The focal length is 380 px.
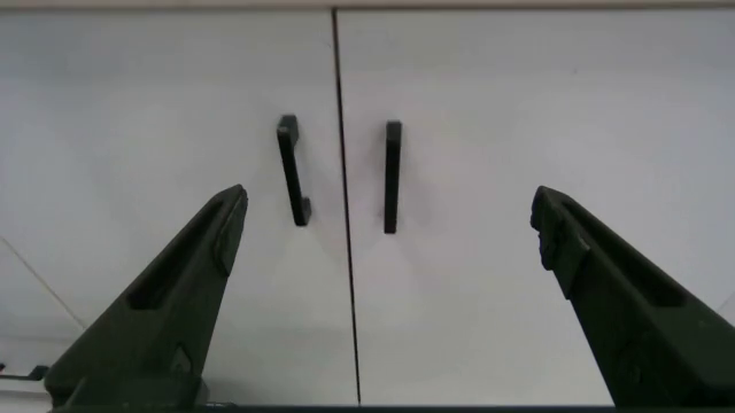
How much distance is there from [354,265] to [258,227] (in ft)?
0.326

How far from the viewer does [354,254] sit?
361mm

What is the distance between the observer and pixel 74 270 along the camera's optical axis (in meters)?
0.427

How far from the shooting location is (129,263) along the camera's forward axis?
40.6 centimetres

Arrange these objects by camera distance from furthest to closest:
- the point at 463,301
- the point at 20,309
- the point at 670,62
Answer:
the point at 20,309 → the point at 463,301 → the point at 670,62

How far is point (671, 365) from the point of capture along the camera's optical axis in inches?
2.55

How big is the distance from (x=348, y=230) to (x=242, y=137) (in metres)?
0.122

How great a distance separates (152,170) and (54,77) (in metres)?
0.089

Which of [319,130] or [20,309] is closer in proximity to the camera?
[319,130]

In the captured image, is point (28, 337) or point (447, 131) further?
point (28, 337)

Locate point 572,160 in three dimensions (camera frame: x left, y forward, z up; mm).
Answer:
(-152, 271, 33)

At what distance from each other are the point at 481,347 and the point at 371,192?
271mm

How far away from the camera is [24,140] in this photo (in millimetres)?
304

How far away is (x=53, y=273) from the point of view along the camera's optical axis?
0.436 meters

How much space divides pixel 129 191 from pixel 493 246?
331 millimetres

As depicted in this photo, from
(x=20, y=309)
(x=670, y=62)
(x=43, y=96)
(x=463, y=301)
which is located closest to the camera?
(x=670, y=62)

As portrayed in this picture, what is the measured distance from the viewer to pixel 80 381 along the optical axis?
0.059m

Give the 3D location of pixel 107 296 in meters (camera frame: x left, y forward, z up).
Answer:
(0.317, 0.458, -0.112)

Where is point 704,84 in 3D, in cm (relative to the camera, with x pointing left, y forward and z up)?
(-20.9, 22.7, 7.5)

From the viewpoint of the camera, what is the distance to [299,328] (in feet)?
1.516

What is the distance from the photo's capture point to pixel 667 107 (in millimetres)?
238

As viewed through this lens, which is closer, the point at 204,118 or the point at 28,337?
the point at 204,118

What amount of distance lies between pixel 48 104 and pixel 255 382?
1.527 ft
